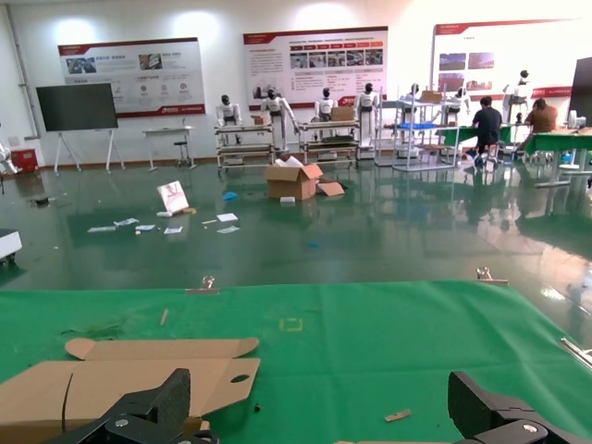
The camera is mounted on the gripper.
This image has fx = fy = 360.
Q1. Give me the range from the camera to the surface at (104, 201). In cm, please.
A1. Approximately 497.2 cm.

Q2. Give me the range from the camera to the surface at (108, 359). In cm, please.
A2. Approximately 54.9 cm.

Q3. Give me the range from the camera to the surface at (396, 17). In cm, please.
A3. Approximately 667.5 cm.

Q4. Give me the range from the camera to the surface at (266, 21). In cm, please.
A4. Approximately 665.2 cm.

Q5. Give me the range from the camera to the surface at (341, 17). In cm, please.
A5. Approximately 673.4 cm.

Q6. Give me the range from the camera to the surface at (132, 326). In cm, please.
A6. Approximately 64.1 cm.

